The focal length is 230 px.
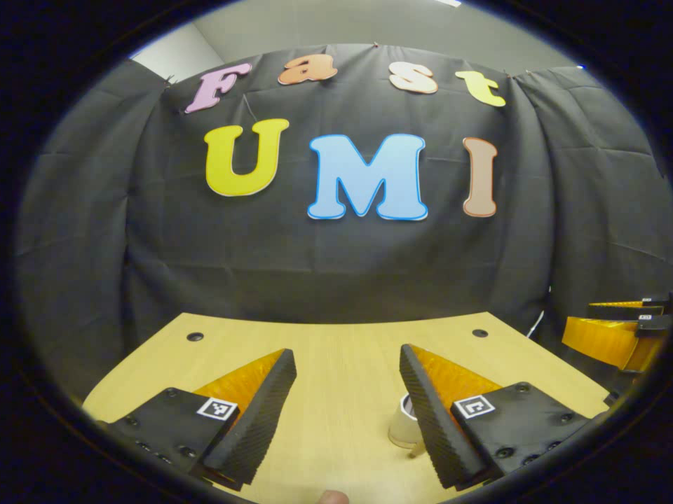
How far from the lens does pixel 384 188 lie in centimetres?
69.8

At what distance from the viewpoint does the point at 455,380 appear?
0.086 metres

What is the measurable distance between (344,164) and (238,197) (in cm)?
38.7

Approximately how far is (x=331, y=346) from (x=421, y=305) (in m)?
0.374

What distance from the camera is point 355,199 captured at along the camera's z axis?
0.706 metres

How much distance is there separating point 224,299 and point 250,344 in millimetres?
288

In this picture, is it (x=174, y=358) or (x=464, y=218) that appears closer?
(x=174, y=358)

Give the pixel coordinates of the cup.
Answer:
[402,424]

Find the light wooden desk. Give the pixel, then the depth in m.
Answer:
[334, 392], 0.396 m

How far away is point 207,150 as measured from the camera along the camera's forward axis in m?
0.689

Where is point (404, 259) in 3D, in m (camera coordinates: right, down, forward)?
(0.229, 0.027, 0.728)

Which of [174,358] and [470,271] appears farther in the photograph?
[470,271]

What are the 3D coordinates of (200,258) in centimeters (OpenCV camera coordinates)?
(-52.4, 2.4, 75.4)

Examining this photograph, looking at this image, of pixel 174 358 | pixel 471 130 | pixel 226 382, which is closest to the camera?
pixel 226 382

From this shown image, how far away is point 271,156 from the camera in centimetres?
68.8

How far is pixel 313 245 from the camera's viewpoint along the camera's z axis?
73.2 centimetres

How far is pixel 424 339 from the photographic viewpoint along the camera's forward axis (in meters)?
0.605

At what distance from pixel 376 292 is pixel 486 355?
437mm

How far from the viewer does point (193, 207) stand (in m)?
0.724
